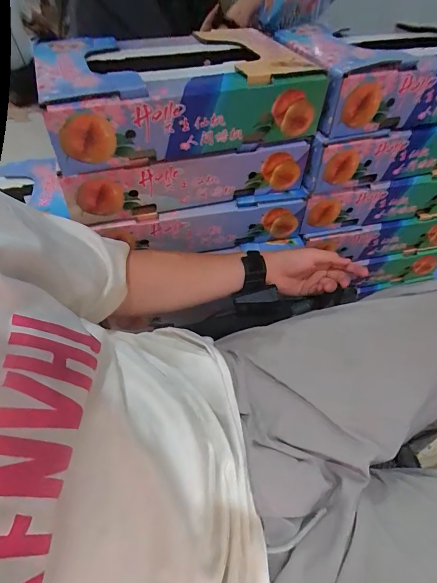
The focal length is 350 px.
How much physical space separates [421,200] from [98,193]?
0.647 metres

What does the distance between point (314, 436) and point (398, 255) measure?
1.972 feet

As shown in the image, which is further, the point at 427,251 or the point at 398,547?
the point at 427,251

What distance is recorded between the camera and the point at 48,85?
1.588ft

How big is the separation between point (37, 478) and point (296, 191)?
1.917 ft

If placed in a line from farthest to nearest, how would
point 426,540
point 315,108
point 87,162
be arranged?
point 315,108 → point 87,162 → point 426,540

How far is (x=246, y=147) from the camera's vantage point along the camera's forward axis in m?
0.577

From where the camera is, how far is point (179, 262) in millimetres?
530

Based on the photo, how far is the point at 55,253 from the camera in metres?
0.342

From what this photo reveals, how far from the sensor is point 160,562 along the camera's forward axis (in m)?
0.254

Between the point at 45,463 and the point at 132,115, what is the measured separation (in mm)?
429

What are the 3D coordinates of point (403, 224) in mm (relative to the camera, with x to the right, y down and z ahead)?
(410, -148, 773)

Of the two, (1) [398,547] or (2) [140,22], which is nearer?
(1) [398,547]

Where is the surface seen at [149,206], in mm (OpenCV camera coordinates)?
(-116, -143, 589)

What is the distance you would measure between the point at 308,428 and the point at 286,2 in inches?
41.83

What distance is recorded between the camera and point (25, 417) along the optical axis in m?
0.219

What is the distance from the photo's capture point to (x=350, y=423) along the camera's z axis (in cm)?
39.8

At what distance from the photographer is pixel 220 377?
414 millimetres

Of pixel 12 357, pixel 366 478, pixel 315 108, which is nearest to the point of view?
pixel 12 357

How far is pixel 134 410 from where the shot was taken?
32.1 centimetres

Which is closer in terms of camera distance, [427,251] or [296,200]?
[296,200]

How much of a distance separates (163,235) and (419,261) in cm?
64.5

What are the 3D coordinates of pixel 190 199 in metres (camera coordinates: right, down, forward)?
(-0.049, -0.159, 0.606)
